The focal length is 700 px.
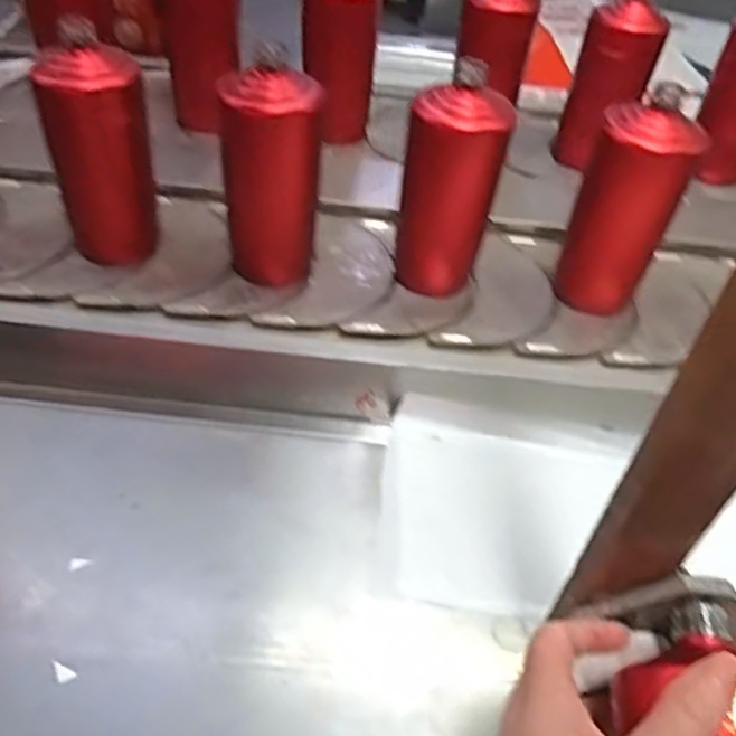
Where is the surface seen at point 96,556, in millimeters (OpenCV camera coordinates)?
(-180, 125, 463)

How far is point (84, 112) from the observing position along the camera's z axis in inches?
21.43

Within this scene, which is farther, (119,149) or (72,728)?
(119,149)

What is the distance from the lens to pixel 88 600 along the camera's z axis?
17.24 inches

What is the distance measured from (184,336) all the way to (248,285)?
9.0cm

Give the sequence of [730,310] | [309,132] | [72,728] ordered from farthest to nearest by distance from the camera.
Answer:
[309,132]
[72,728]
[730,310]

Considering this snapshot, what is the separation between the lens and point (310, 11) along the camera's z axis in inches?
29.33

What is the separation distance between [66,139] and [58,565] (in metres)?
0.326

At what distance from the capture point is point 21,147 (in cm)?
75.0

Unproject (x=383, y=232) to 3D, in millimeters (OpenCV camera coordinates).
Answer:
(15, -137, 709)

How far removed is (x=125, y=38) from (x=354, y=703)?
898 mm

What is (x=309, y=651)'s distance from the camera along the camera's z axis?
0.420 m

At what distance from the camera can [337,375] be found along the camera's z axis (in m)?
0.587

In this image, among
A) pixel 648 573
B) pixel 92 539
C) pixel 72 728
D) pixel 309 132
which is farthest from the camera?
pixel 309 132

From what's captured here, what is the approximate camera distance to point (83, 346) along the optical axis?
0.556 m

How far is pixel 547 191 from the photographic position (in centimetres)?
78.6

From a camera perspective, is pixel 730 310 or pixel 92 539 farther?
pixel 92 539

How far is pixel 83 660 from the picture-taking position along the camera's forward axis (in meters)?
0.408

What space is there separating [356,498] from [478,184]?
0.276 meters

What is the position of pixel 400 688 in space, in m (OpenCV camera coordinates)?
(0.019, 0.187, 0.410)

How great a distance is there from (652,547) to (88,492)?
0.375 m

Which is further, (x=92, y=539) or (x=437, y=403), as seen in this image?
(x=437, y=403)

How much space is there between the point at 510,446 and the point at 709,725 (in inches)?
12.63
